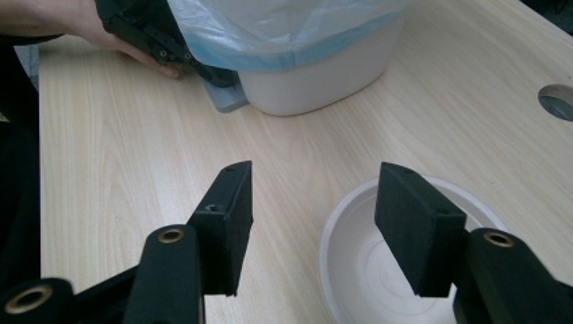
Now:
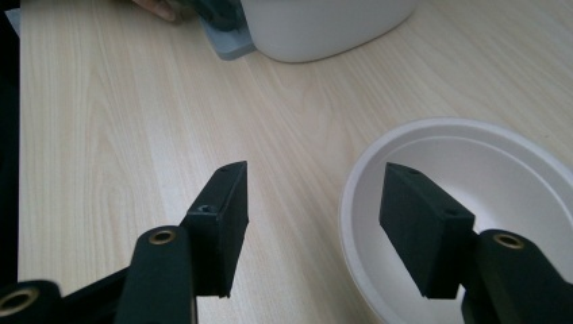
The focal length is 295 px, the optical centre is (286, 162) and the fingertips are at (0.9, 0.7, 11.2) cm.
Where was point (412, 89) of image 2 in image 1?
[383, 140]
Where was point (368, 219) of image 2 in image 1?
[342, 255]
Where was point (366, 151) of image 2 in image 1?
[346, 197]
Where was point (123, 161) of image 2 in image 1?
[133, 205]
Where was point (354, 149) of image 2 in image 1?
[334, 194]
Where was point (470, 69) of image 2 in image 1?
[432, 123]
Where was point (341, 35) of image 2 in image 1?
[322, 95]
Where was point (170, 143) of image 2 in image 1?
[175, 189]
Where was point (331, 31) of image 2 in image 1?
[314, 92]
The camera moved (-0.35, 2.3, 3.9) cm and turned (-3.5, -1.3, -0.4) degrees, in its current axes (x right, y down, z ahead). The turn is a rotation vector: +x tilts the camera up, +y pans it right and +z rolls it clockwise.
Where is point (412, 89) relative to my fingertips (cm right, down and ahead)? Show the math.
Match in image 1: (383, 140)
Lens distortion: small
Without the rotation = (383, 140) rotated by (3.5, 1.3, 0.4) degrees = (391, 122)
Parallax in y = 122 - 89 = 33 px
Pixels from centre = 122 - 162 = -40 px
Depth = (focal length * move down - pixels from centre * move ahead) / parallax = (295 * 2.3 - (-40) * 3.9) / 33 = (678.5 - (-156)) / 33 = 834.5 / 33 = 25.3 cm
Right of the camera = (x - centre x) * depth / focal length = (412 - 286) * 25.3 / 295 = 10.8 cm
Down from the camera = (y - centre y) * depth / focal length = (89 - 162) * 25.3 / 295 = -6.3 cm
Offset = (right, down, depth) - fingertips = (10.8, -6.3, 25.3) - (0.9, 0.7, 11.2) = (9.9, -7.0, 14.1) cm
Would closing now pinch that exact spot? no
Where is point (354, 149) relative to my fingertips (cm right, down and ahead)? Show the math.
Match in image 1: (334, 194)
Lens distortion: small
Without the rotation = (334, 194) rotated by (3.5, 1.3, 0.4) degrees = (340, 176)
Parallax in y = 176 - 149 = 27 px
Pixels from centre = 176 - 162 = 14 px
Depth = (focal length * move down - pixels from centre * move ahead) / parallax = (295 * 2.3 - 14 * 3.9) / 27 = (678.5 - 54.6) / 27 = 623.9 / 27 = 23.1 cm
Right of the camera = (x - centre x) * depth / focal length = (354 - 286) * 23.1 / 295 = 5.3 cm
Down from the camera = (y - centre y) * depth / focal length = (149 - 162) * 23.1 / 295 = -1.0 cm
Offset = (right, down, depth) - fingertips = (5.3, -1.0, 23.1) - (0.9, 0.7, 11.2) = (4.4, -1.7, 11.9) cm
Would closing now pinch that exact spot? no
